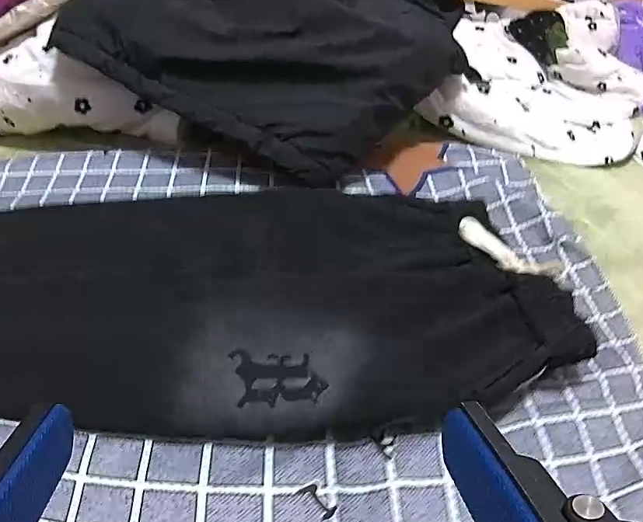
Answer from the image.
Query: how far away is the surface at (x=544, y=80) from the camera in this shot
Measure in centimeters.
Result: Roughly 97.2 centimeters.
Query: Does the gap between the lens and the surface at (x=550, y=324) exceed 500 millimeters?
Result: Nope.
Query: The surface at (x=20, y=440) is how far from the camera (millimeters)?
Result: I'd estimate 80 millimeters.
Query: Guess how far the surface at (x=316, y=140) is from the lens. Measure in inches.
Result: About 21.9 inches from the camera.
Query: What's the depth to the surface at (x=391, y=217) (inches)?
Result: Its depth is about 20.7 inches.
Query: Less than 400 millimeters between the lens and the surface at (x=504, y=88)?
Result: Nope.
